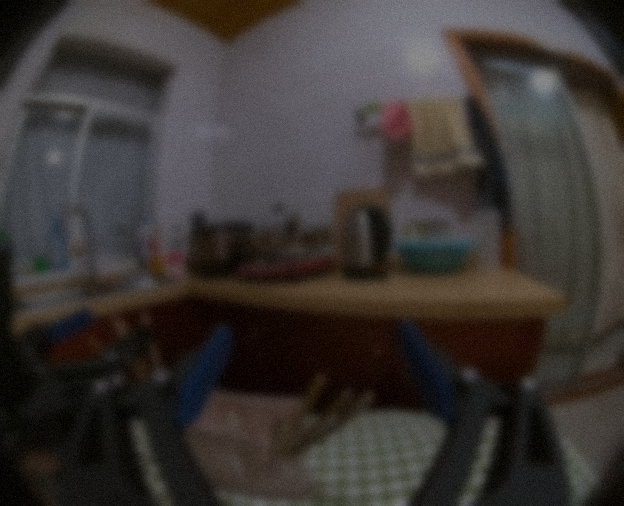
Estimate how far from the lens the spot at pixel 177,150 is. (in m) Measured from the camera, the spot at pixel 177,150 is 1.29 m away.
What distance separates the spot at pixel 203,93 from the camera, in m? The distance between the lens and the spot at pixel 203,93 is 1.38 m.
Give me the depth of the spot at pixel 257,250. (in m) The camera sees the spot at pixel 257,250 at a depth of 0.90 m.
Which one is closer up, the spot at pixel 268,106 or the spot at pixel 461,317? The spot at pixel 268,106 and the spot at pixel 461,317 differ in depth, and the closer of them is the spot at pixel 461,317.
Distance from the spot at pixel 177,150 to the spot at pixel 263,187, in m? The spot at pixel 263,187 and the spot at pixel 177,150 sit about 0.69 m from each other.
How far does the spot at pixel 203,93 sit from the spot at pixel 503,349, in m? The estimated distance from the spot at pixel 203,93 to the spot at pixel 503,349 is 2.23 m.
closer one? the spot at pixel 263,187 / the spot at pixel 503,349 When the spot at pixel 263,187 and the spot at pixel 503,349 are compared by distance to the camera, the closer is the spot at pixel 503,349.
